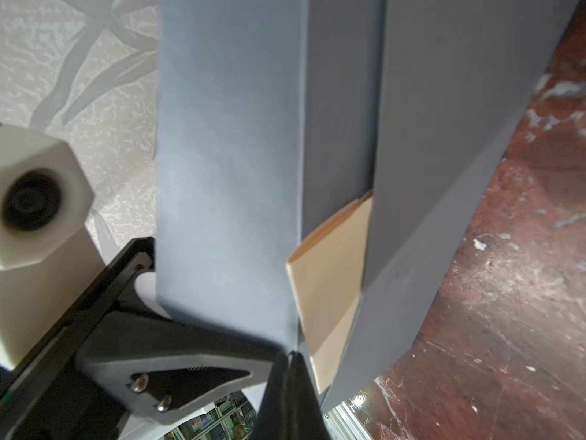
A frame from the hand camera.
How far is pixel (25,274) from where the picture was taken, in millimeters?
90 millimeters

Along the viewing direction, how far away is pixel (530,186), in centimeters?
11.2 centimeters

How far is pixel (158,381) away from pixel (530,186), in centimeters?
18.8 centimeters

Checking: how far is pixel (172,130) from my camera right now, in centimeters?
5.6 centimeters

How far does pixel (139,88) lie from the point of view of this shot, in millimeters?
449 millimeters

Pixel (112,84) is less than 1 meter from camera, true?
yes

